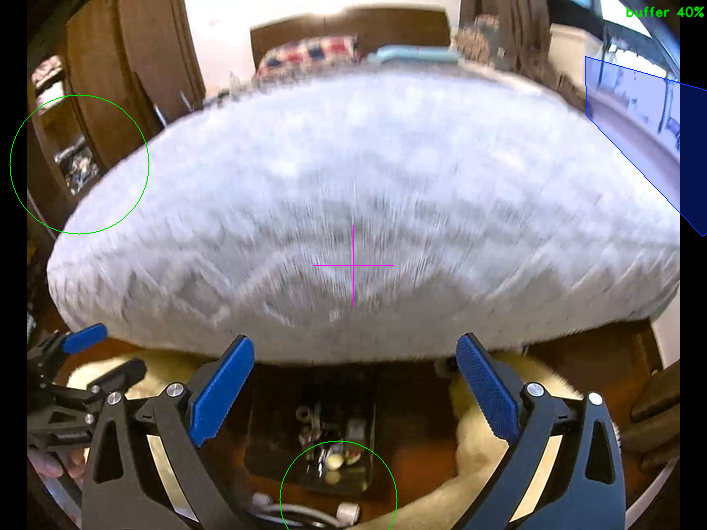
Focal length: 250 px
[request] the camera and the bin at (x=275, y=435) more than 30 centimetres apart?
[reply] Yes
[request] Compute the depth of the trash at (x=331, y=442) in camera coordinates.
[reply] 45.4 centimetres
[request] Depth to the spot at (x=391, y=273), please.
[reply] 17.3 centimetres
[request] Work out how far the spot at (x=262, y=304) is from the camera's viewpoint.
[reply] 19.7 centimetres
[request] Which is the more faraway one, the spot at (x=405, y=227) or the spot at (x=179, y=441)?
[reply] The spot at (x=405, y=227)
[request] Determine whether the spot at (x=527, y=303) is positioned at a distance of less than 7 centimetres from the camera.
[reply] No
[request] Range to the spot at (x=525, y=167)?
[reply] 18.2 centimetres
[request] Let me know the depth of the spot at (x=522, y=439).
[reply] 4.4 centimetres
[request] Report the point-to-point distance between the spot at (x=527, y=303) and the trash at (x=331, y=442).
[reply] 49.1 centimetres
